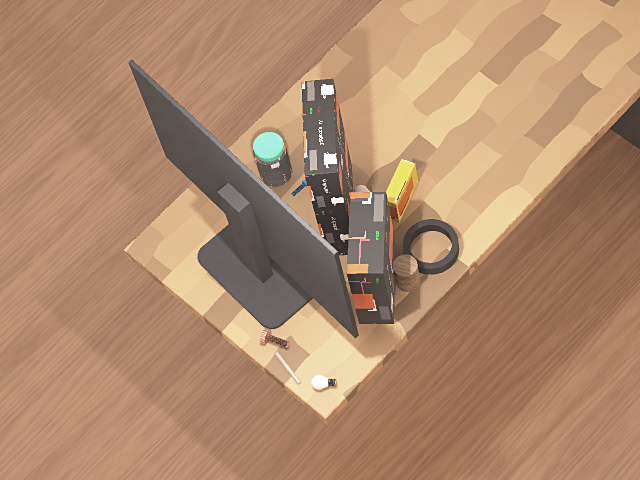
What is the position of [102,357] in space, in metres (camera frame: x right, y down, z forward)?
(-0.480, 0.259, 3.846)

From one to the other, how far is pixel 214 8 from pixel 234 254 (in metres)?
1.24

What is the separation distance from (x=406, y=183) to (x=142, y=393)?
97.5cm

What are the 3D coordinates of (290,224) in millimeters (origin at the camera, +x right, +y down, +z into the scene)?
(-47, -25, 2772)

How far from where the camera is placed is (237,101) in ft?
13.49

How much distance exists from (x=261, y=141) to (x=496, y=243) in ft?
1.51

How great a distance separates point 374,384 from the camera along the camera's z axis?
3737 mm

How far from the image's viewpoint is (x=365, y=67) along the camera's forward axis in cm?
331.4

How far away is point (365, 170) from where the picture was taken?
321.1 centimetres

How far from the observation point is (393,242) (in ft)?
10.09

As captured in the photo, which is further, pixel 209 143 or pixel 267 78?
pixel 267 78

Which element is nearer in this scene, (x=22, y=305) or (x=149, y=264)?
(x=149, y=264)

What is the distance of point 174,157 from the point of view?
10.230 ft

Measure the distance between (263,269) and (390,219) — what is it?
9.68 inches

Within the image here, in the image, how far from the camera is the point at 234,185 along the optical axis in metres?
2.90

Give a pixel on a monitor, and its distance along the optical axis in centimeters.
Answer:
(262,226), 293.9 centimeters

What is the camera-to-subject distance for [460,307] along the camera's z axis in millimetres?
3795

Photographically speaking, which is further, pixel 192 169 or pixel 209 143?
pixel 192 169
